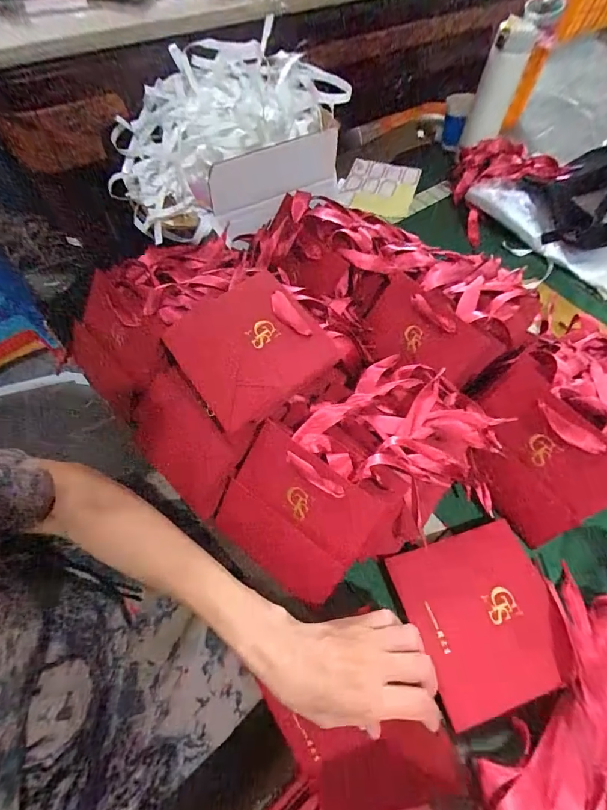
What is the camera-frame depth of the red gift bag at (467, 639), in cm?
36.6
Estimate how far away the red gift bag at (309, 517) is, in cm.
38.1
